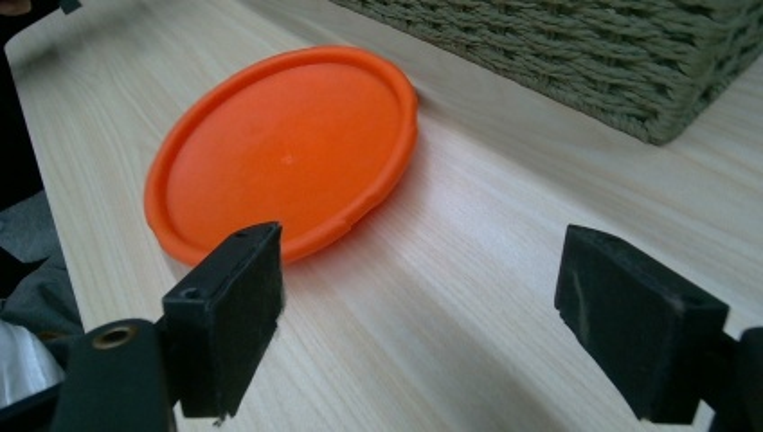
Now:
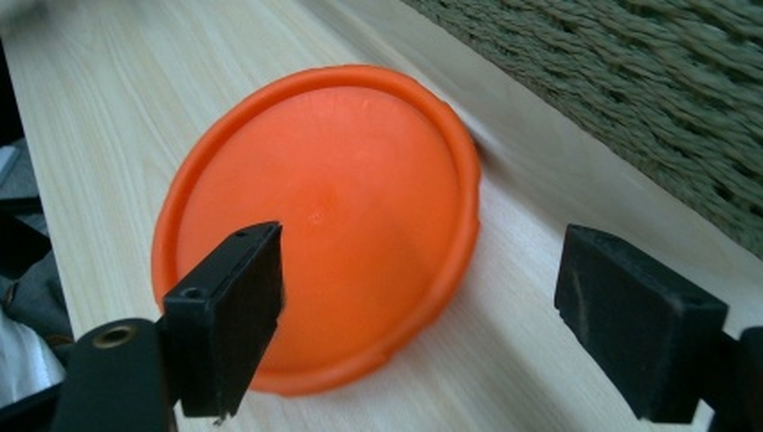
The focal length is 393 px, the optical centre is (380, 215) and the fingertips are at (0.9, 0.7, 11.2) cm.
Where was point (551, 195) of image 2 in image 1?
[475, 118]
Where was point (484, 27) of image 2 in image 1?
[415, 10]
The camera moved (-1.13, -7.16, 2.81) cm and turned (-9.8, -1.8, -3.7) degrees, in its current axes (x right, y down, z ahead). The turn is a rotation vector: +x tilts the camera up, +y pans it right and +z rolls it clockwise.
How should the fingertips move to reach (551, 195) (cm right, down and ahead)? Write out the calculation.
Match in image 1: (475, 118)
Lens distortion: small
Corrected for the turn = (475, 118) rotated by (9.8, 1.8, 3.7) degrees = (503, 49)
Disparity in y = 49 - 195 = -146 px
Pixels from centre = 49 - 215 = -166 px
Depth = (focal length · move down - pixels from centre · move ahead) / disparity = (393 · (-7.16) - (-166) · 2.81) / (-146) = (-2813.88 - (-466.46)) / (-146) = -2347.42 / (-146) = 16.1 cm
Right of the camera = (x - centre x) · depth / focal length = (551 - 380) · 16.1 / 393 = 7.0 cm
Down from the camera = (y - centre y) · depth / focal length = (195 - 215) · 16.1 / 393 = -0.8 cm
Offset = (right, down, depth) - fingertips = (7.0, -0.8, 16.1) - (0.9, 0.7, 11.2) = (6.1, -1.5, 4.9) cm
Would closing now pinch that exact spot? no
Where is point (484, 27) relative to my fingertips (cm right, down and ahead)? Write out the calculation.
Match in image 1: (415, 10)
Lens distortion: small
Corrected for the turn = (415, 10) rotated by (9.8, 1.8, 3.7) degrees = (449, -82)
Disparity in y = -82 - 27 = -109 px
Pixels from centre = -82 - 215 = -297 px
Depth = (focal length · move down - pixels from centre · move ahead) / disparity = (393 · (-7.16) - (-297) · 2.81) / (-109) = (-2813.88 - (-834.57)) / (-109) = -1979.31 / (-109) = 18.2 cm
Right of the camera = (x - centre x) · depth / focal length = (484 - 380) · 18.2 / 393 = 4.8 cm
Down from the camera = (y - centre y) · depth / focal length = (27 - 215) · 18.2 / 393 = -8.7 cm
Offset = (right, down, depth) - fingertips = (4.8, -8.7, 18.2) - (0.9, 0.7, 11.2) = (3.9, -9.4, 7.0) cm
Would closing now pinch that exact spot? no
